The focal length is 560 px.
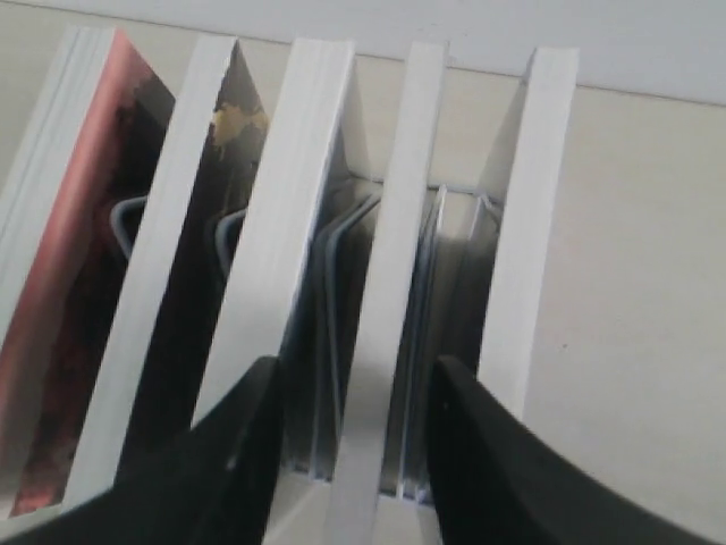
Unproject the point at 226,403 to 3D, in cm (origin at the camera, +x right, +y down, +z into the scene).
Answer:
(-2.3, 2.6, 9.4)

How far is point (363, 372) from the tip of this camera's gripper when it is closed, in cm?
0.9

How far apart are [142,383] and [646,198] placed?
310mm

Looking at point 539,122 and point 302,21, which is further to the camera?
point 302,21

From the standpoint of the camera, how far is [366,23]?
1.191ft

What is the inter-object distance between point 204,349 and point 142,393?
0.105ft

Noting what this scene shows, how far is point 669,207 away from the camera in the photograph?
33.8 cm

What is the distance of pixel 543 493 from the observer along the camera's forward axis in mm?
71

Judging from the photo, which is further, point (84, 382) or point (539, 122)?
point (84, 382)

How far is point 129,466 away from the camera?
0.137m

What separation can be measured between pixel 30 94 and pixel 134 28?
9.0 centimetres

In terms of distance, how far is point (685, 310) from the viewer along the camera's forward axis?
32.1cm

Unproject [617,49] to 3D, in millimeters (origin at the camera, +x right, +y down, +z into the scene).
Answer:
(149, -116, 328)

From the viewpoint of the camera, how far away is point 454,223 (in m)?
0.352

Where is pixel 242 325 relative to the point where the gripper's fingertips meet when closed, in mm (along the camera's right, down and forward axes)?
(-29, -13, 18)

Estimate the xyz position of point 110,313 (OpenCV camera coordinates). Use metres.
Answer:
(-0.084, 0.022, 0.189)

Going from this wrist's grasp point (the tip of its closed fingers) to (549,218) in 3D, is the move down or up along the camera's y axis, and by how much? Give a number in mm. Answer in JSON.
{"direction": "up", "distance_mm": 39}

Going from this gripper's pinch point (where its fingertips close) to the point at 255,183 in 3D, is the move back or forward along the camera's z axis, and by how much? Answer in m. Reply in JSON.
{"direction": "forward", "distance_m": 0.028}

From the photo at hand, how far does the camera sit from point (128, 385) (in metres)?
0.137

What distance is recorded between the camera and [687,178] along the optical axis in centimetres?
34.1

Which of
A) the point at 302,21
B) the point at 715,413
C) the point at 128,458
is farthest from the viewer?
the point at 302,21

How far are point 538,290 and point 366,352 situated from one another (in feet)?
0.143

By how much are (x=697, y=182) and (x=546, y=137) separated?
24.8cm

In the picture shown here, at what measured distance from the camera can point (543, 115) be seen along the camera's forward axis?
14.7 centimetres

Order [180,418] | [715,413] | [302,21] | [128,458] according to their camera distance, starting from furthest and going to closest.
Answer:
[302,21], [715,413], [180,418], [128,458]

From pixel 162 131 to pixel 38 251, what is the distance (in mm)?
71
